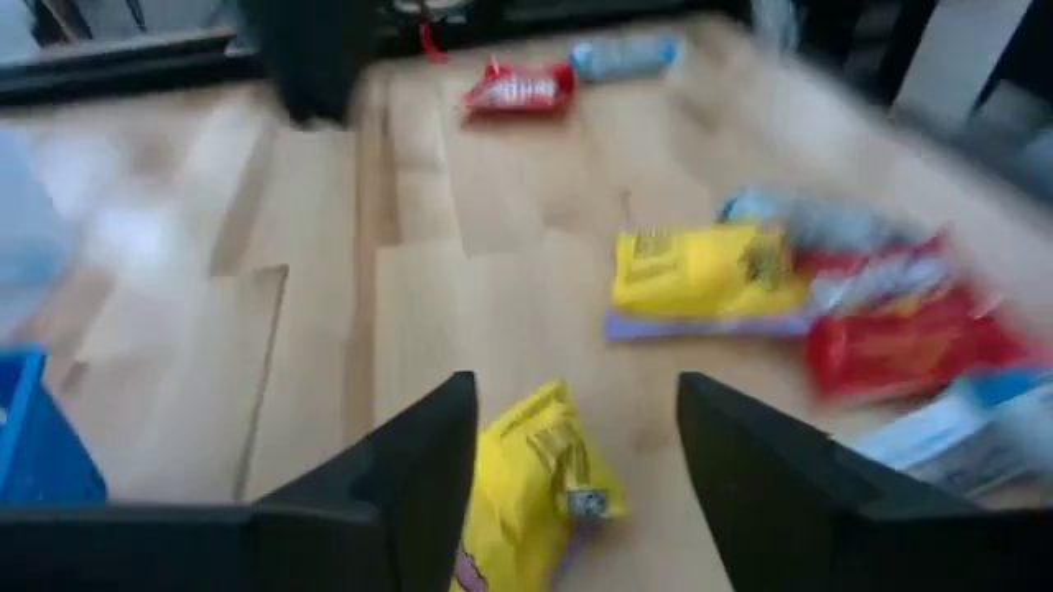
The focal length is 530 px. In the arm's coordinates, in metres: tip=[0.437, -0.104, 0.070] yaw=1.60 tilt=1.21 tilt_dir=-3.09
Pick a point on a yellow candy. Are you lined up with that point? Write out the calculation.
Yellow candy: pixel (530, 484)
Spot straight below the gripper: (580, 554)
Offset right in the picture ≈ -0.014 m
Offset up in the picture ≈ 0.010 m
Picture right, in the arm's axes = (cos(yaw), sin(yaw)) = (cos(1.60), sin(1.60)) = (-0.029, 1.000)
Picture up, in the arm's axes = (-sin(yaw), cos(yaw)) = (-1.000, -0.029)
Move = offset right × picture right + offset up × picture up = -0.014 × (-0.029, 1.000) + 0.010 × (-1.000, -0.029) = (-0.010, -0.014) m
New position = tip + move = (0.437, -0.104) + (-0.010, -0.014) = (0.427, -0.118) m
Length of the move = √((-0.010)² + (-0.014)²) = 0.017 m
Lined up (within 0.02 m)? 0.017 < 0.02, so yes
